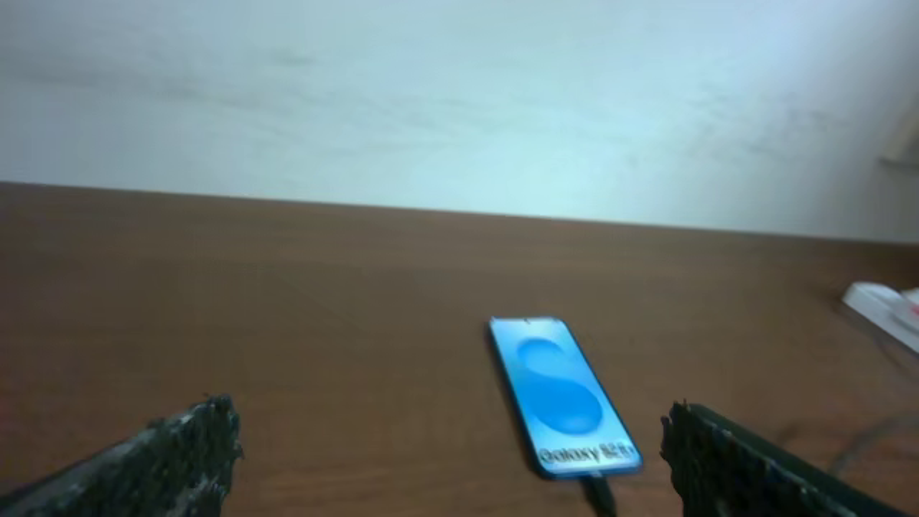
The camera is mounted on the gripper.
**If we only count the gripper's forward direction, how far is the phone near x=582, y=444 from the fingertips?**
about 15.9 cm

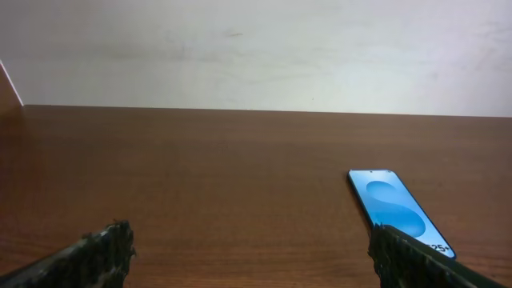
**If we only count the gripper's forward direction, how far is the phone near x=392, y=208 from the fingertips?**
about 19.6 cm

